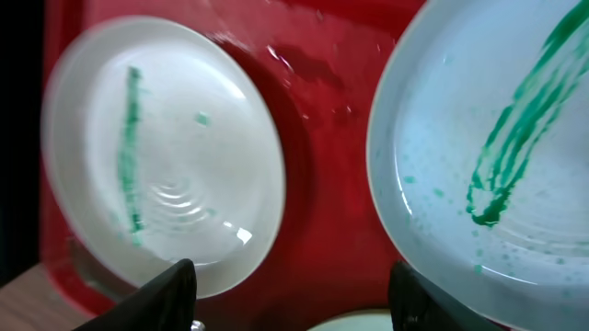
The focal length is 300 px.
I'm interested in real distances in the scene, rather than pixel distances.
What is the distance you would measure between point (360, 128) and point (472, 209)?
0.071m

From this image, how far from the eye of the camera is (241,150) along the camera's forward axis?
0.613ft

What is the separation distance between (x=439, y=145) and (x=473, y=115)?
0.065ft

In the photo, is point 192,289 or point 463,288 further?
point 463,288

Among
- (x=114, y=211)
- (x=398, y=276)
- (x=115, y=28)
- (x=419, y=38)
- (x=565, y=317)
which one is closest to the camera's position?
(x=398, y=276)

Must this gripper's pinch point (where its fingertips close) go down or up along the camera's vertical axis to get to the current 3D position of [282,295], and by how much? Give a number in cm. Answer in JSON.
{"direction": "down", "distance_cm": 5.6}

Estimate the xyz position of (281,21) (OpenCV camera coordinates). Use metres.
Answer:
(-0.006, -0.079, 0.165)

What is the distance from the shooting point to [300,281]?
0.198 m

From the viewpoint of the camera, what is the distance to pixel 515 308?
15.3 cm

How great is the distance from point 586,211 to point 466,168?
5.5cm

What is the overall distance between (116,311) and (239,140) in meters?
0.133

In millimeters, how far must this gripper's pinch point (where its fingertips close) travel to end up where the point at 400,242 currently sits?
86

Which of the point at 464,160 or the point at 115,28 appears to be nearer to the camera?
the point at 464,160

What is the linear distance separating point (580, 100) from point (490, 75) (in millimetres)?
36

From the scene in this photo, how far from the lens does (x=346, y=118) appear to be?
16.6 cm

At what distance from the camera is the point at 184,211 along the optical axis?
0.695ft

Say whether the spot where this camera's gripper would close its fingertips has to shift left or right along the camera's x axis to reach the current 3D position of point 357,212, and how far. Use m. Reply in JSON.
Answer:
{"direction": "right", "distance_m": 0.039}

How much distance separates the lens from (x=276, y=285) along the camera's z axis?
0.672ft

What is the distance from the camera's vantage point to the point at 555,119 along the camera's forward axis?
12.9 cm

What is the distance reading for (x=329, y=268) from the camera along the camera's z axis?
0.190 meters

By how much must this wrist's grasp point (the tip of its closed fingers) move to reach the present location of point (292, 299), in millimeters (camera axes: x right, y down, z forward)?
(0, 57, 109)

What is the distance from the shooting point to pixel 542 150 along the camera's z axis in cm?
13.5

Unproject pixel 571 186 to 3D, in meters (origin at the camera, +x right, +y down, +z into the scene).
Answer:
(0.128, 0.010, 0.136)

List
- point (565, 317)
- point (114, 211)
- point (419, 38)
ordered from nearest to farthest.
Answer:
point (419, 38), point (565, 317), point (114, 211)

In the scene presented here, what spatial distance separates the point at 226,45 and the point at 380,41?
88mm

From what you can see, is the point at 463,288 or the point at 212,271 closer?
the point at 463,288

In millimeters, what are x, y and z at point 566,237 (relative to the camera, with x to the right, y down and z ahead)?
(132, 35, 142)
